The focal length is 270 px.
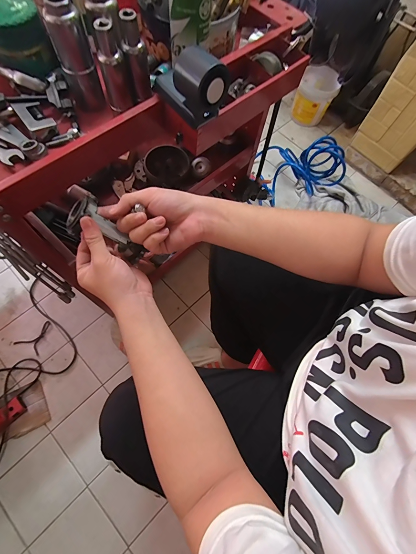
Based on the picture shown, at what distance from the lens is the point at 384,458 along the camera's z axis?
0.680 feet

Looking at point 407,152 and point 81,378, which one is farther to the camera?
point 407,152

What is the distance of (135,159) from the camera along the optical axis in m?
0.867

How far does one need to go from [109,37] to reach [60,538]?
3.946 feet

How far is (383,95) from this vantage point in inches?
44.81

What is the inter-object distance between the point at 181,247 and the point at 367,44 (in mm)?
1508

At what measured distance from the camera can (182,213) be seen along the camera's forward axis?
0.354m

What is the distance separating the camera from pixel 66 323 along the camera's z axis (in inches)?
39.83

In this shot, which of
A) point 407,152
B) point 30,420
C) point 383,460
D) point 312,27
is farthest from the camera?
point 312,27

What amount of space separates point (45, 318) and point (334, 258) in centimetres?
104.3

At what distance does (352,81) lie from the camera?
1.385 metres

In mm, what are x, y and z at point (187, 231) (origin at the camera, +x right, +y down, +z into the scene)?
(-27, -61, 363)

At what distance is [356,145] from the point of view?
135.0 cm

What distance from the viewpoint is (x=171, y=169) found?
0.846 meters

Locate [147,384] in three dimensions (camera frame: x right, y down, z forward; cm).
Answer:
(-7.5, 13.3, 33.2)

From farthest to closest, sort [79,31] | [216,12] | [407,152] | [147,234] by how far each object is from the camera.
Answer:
1. [407,152]
2. [216,12]
3. [79,31]
4. [147,234]

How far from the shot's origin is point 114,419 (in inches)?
16.60

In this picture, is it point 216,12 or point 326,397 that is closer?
point 326,397

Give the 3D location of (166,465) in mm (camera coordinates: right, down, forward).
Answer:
(-48, 218, 311)

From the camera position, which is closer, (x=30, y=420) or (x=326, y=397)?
(x=326, y=397)

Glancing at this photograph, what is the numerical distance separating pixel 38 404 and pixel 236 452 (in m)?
0.855

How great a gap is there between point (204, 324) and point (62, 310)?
1.783 ft

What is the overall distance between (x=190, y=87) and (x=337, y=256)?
12.00 inches
